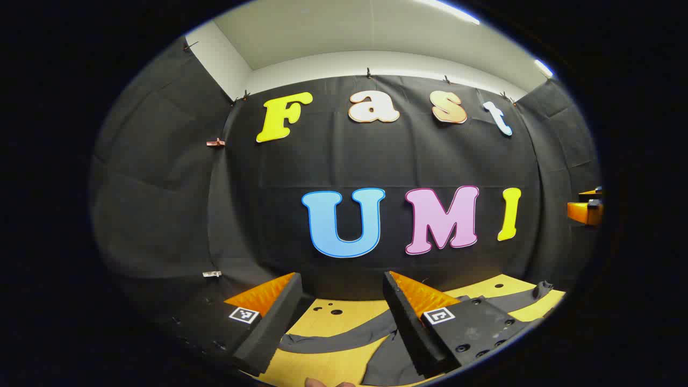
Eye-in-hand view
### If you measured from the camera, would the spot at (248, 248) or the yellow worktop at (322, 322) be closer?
Closer: the yellow worktop at (322, 322)

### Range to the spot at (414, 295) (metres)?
The depth is 0.091 m.

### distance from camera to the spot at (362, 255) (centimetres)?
That's 66.5 cm.

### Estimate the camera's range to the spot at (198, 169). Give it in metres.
0.596 m or so.

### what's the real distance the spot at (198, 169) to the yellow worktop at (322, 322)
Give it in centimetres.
roughly 96.3 cm

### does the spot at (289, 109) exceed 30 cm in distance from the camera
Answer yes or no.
Yes.

